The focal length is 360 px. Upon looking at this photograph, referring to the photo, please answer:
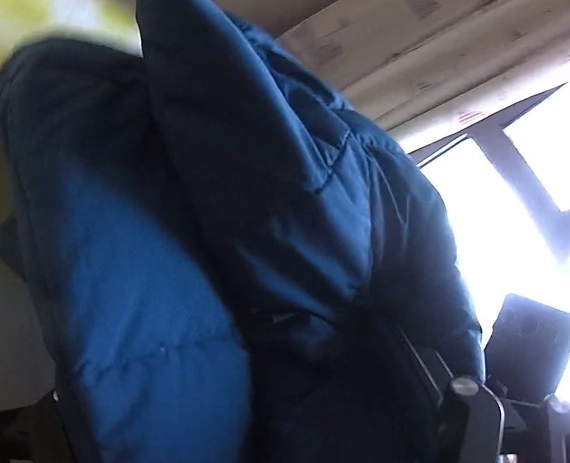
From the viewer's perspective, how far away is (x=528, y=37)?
65.3cm

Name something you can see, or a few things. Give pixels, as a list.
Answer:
- thick blue quilted jacket (208,253)

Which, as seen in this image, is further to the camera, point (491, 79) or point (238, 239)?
point (491, 79)

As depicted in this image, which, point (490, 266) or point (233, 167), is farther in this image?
point (490, 266)

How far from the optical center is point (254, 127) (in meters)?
0.086

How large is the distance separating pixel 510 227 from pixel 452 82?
20.42 inches

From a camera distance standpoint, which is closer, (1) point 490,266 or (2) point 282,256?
(2) point 282,256

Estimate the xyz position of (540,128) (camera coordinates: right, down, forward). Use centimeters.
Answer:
(88.3, -34.7, 96.0)

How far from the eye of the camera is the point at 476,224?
1.036m

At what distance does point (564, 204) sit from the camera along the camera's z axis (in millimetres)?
869

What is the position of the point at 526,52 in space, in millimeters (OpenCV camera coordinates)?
(597, -429, 642)

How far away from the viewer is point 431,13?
2.834 ft

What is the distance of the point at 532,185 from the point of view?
939 mm

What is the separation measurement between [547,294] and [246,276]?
3.623 ft

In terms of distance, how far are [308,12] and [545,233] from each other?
1.070 metres

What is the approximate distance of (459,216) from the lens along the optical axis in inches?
42.44

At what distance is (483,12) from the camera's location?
75.4 cm

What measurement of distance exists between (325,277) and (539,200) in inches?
45.33
